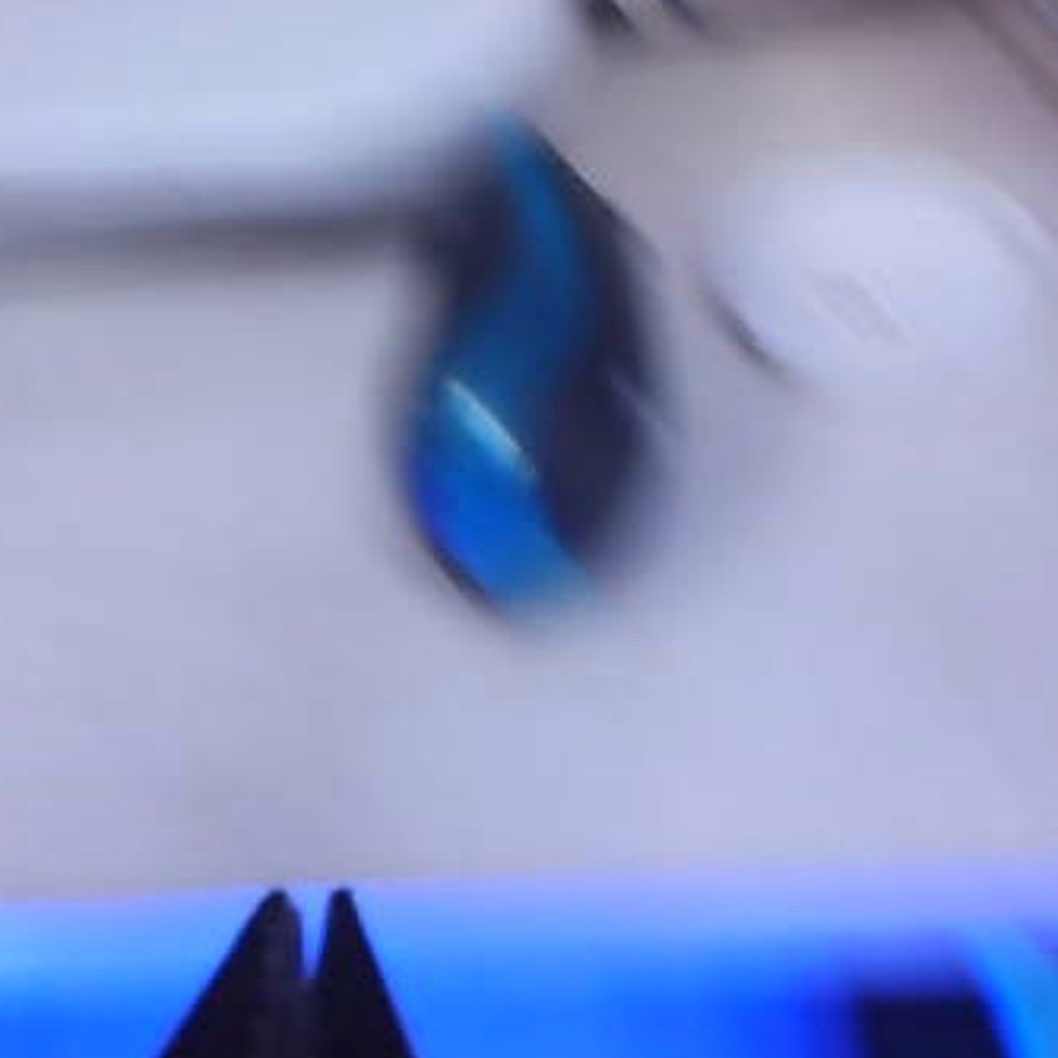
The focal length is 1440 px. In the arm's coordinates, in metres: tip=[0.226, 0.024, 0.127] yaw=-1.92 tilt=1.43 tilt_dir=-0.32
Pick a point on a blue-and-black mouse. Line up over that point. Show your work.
Blue-and-black mouse: at (530, 394)
Going straight down, the gripper lands: below the image
Error right in the image ≈ 0.006 m
Error up in the image ≈ 0.131 m
Image right, in the arm's axes = (cos(yaw), sin(yaw)) = (cos(-1.92), sin(-1.92)) = (-0.342, -0.940)
Image up, in the arm's axes = (-sin(yaw), cos(yaw)) = (0.940, -0.342)
Move = error right × image right + error up × image up = 0.006 × (-0.342, -0.940) + 0.131 × (0.940, -0.342) = (0.121, -0.050) m
Target = tip + move = (0.226, 0.024) + (0.121, -0.050) = (0.347, -0.026) m
Distance to move = √(0.121² + (-0.050)²) = 0.131 m
Lined up before the move (within 0.02 m)? 0.131 ≥ 0.02, so no
